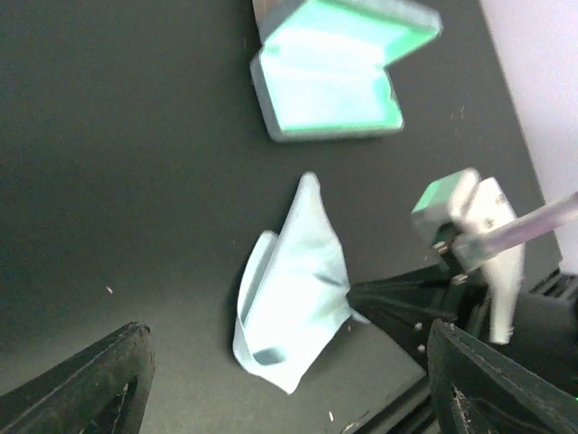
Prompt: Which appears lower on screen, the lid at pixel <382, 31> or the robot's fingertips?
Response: the robot's fingertips

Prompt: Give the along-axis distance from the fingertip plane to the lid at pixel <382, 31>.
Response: around 25.1 cm

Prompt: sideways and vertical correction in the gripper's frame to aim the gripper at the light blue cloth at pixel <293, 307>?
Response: right by 0.1 cm, down by 8.9 cm

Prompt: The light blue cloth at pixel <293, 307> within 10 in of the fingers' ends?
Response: yes

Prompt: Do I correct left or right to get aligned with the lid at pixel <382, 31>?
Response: right

